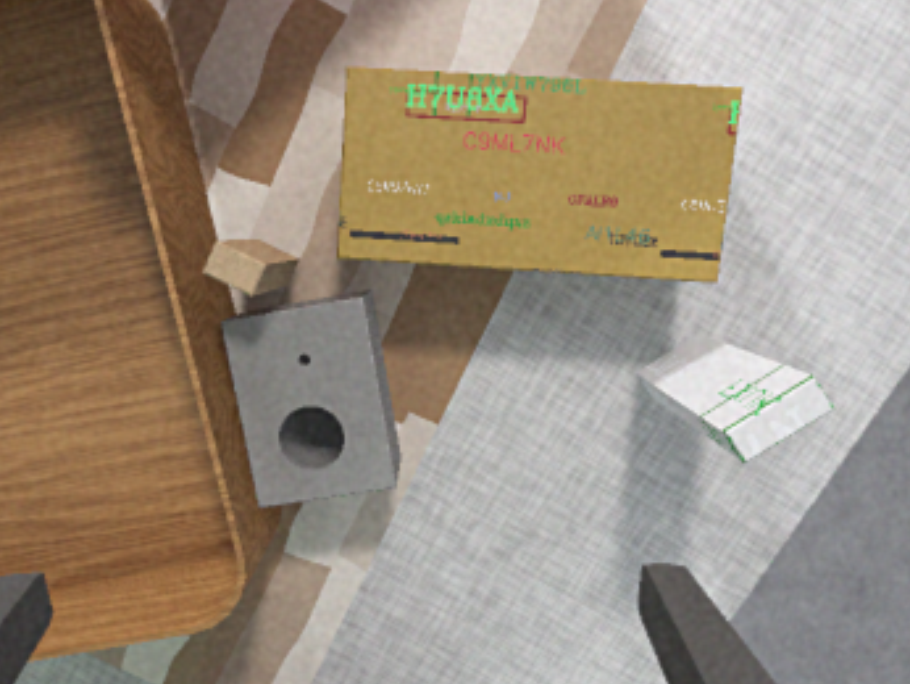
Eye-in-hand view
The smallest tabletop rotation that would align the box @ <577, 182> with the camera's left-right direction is 4°.
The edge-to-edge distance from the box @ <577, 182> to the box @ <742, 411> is 24 millimeters.
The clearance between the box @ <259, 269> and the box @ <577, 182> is 21 millimeters.
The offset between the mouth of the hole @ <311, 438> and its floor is 31 millimeters.
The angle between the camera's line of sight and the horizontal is 82°.
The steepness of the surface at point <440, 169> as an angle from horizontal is 0°.
